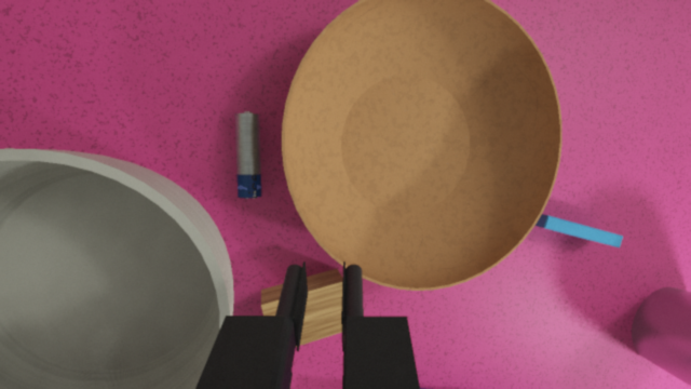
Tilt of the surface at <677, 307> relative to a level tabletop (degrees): 87
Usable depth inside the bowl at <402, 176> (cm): 4
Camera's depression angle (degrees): 75
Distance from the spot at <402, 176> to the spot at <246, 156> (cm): 10
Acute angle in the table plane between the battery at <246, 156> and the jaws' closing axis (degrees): 89
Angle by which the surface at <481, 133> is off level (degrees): 23
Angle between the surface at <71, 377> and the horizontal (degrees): 73
